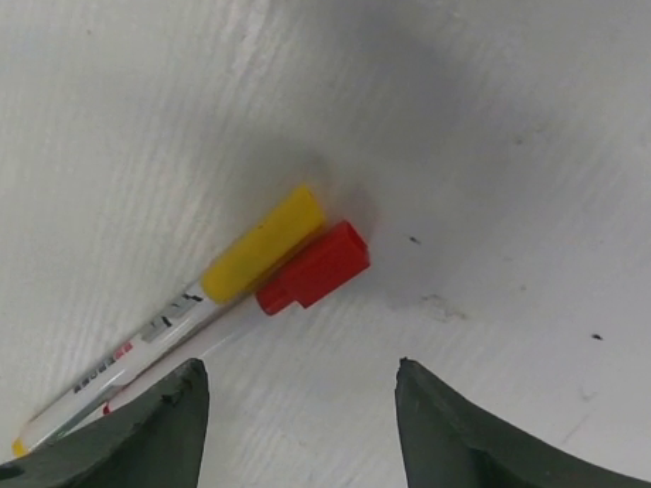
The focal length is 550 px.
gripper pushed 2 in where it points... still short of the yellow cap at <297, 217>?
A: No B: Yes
A
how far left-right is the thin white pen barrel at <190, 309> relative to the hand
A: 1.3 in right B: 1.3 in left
B
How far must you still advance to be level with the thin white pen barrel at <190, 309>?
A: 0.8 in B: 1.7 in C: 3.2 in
A
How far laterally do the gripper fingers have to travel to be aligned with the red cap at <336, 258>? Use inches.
0.4 in right
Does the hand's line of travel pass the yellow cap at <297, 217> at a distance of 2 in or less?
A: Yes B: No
A
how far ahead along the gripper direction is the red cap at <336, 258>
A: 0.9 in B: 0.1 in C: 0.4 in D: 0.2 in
A
